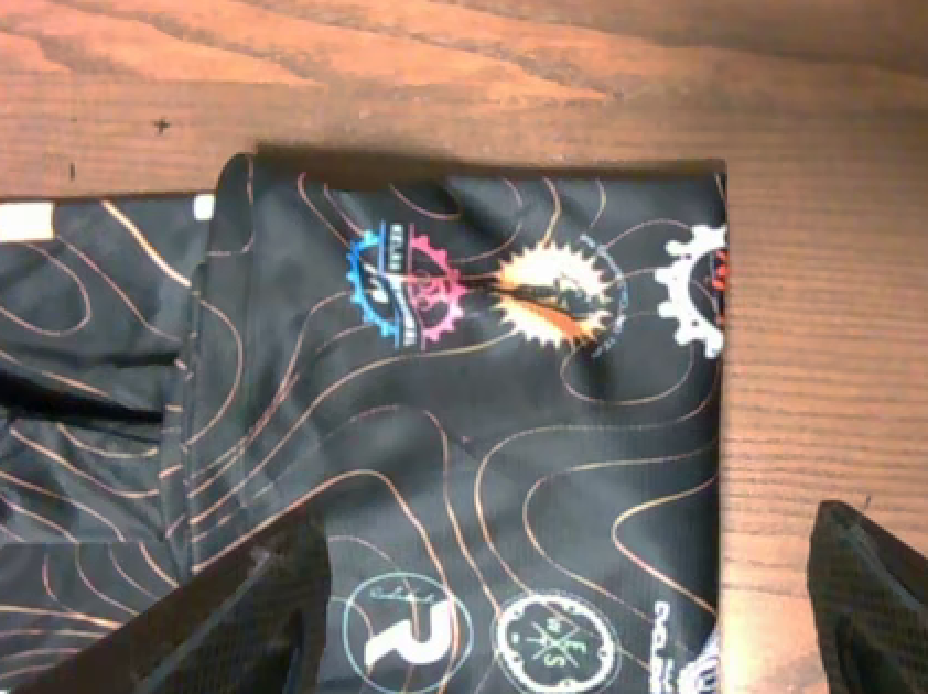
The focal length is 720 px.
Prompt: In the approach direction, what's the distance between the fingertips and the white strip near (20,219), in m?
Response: About 0.180m

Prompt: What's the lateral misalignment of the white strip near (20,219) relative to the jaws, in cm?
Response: 20.4cm to the left

